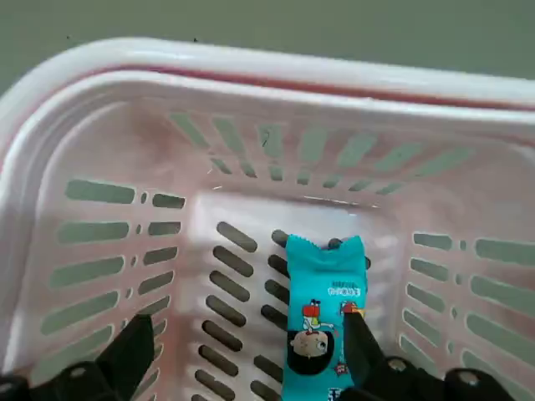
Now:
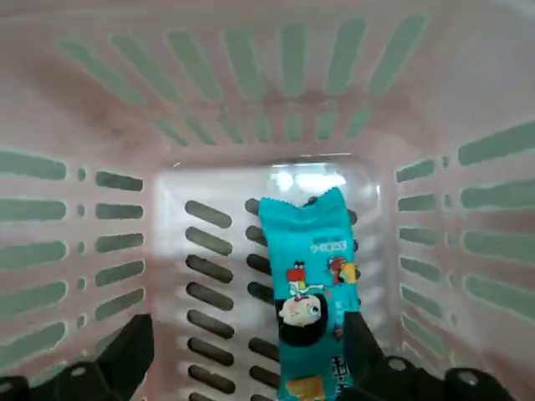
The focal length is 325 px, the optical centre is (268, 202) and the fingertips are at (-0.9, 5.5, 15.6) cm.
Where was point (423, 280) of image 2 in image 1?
[423, 337]
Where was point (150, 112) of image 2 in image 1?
[212, 154]
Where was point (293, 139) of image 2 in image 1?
[328, 187]
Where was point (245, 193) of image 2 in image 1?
[273, 223]
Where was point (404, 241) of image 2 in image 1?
[410, 297]
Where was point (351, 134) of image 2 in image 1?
[380, 193]
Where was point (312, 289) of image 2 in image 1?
[323, 326]
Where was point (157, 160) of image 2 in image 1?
[199, 181]
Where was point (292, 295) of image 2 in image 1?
[304, 328]
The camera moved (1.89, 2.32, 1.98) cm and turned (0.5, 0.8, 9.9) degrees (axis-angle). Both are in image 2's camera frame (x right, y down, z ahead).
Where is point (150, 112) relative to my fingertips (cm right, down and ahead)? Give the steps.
Match in image 1: (212, 154)
Lens distortion: small
Corrected for the turn = (212, 154) rotated by (-0.5, -0.8, -9.9) degrees = (200, 168)
Shift in y = 168 - 112 = 56 px
Pixels from centre = 168 - 202 = -34 px
Depth = (focal length * move down - pixels from centre * move ahead) / shift = (325 * 2.32 - (-34) * 1.98) / 56 = (754 - (-67.32)) / 56 = 821.32 / 56 = 14.7 cm
Right of the camera = (x - centre x) * depth / focal length = (150 - 268) * 14.7 / 325 = -5.3 cm
Down from the camera = (y - centre y) * depth / focal length = (112 - 202) * 14.7 / 325 = -4.1 cm
Offset = (right, down, depth) - fingertips = (-5.3, -4.1, 14.7) - (-0.9, 5.5, 15.6) = (-4.4, -9.6, -0.9) cm
Would closing now pinch that exact spot? no
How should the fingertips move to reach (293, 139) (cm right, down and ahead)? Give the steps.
Match in image 1: (328, 187)
Lens distortion: small
Corrected for the turn = (328, 187) rotated by (-0.5, -0.8, -9.9) degrees = (320, 180)
Shift in y = 180 - 139 = 41 px
Pixels from centre = 180 - 202 = -22 px
Depth = (focal length * move down - pixels from centre * move ahead) / shift = (325 * 2.32 - (-22) * 1.98) / 41 = (754 - (-43.56)) / 41 = 797.56 / 41 = 19.5 cm
Right of the camera = (x - centre x) * depth / focal length = (293 - 268) * 19.5 / 325 = 1.5 cm
Down from the camera = (y - centre y) * depth / focal length = (139 - 202) * 19.5 / 325 = -3.8 cm
Offset = (right, down, depth) - fingertips = (1.5, -3.8, 19.5) - (-0.9, 5.5, 15.6) = (2.4, -9.3, 3.9) cm
Would closing now pinch that exact spot? no
